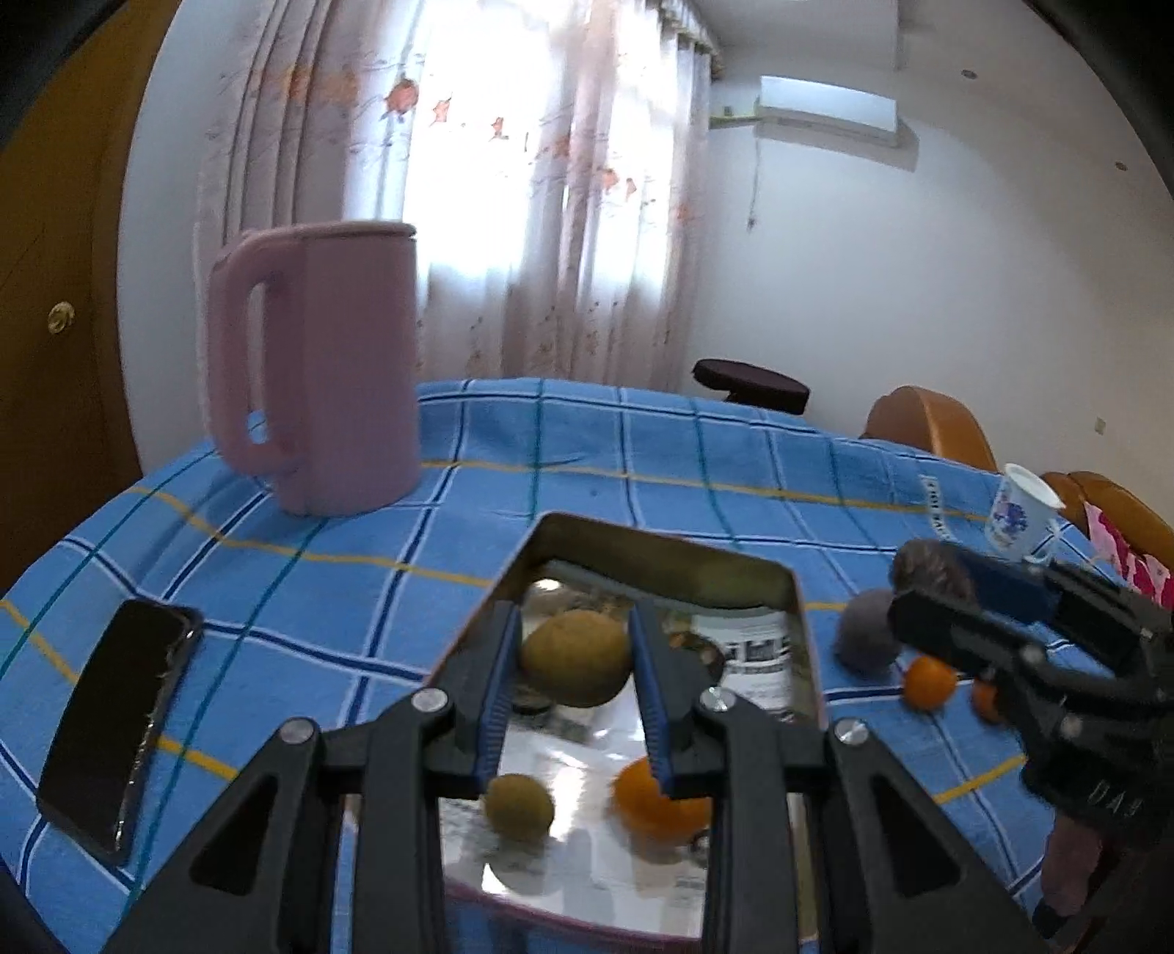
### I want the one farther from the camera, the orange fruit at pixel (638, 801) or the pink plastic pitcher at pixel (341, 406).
the pink plastic pitcher

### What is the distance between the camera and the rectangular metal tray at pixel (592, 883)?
about 0.116 m

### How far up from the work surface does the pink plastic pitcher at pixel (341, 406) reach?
about 0.196 m

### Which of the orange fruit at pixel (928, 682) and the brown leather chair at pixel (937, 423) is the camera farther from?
the brown leather chair

